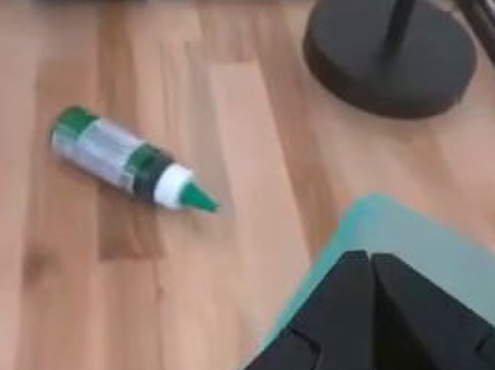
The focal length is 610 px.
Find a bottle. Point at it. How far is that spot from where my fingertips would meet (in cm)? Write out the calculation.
Where the fingertips would meet: at (369, 274), depth ≈ 10.9 cm
Bottle: at (95, 142), depth ≈ 38.8 cm
Forward = object depth − fingertip depth = 38.8 − 10.9 = 27.9 cm
Right of the fingertips ≈ -14.8 cm
Down from the fingertips ≈ -3.7 cm
Straight-line distance = √(forward² + right² + down²) = √(27.9² + (-14.8)² + (-3.7)²) = 31.8 cm
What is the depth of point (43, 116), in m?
0.433
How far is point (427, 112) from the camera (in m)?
0.502
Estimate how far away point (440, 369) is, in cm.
6.5
